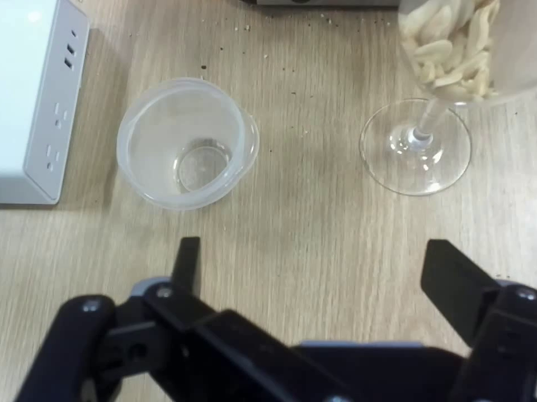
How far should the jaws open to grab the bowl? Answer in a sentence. Side to side, the width of the bowl is about 0.096 metres.
